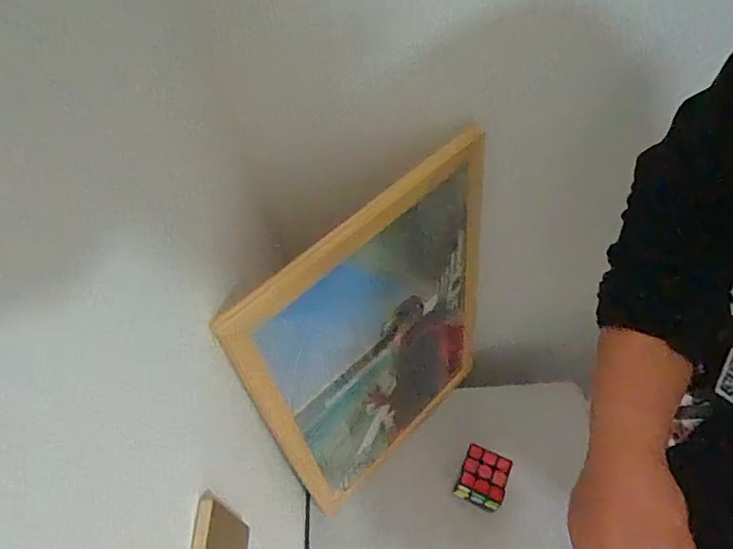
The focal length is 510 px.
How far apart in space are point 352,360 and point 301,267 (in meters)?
0.164

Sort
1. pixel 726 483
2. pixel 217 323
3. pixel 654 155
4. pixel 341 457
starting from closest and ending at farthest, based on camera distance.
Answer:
pixel 217 323, pixel 654 155, pixel 726 483, pixel 341 457

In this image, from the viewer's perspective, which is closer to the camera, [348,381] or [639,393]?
[639,393]

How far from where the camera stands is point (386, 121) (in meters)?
0.563

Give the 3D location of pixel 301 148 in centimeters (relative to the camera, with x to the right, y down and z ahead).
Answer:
(-7.3, -14.2, 57.0)

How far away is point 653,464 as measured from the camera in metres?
0.362

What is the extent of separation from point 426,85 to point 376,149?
3.90 inches

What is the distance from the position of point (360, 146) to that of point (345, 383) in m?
0.271

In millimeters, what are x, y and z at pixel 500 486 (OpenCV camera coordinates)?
(159, 253, 605)

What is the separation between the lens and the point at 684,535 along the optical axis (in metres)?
0.342

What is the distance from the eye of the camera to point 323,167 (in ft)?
1.968

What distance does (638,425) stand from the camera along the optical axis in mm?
370

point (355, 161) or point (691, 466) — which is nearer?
point (691, 466)

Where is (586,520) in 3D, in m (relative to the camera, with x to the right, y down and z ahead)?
(0.160, 0.179, 0.370)

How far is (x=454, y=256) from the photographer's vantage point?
54.6cm

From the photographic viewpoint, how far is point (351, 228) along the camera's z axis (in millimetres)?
395

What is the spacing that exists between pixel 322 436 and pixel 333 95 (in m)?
0.349

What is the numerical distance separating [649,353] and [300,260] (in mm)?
265

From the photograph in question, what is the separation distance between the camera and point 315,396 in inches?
18.95

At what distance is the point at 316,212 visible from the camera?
643 mm

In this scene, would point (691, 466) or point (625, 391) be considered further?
point (691, 466)

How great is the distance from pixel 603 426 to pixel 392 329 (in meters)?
0.222

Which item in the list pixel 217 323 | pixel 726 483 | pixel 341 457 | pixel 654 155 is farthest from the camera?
pixel 341 457
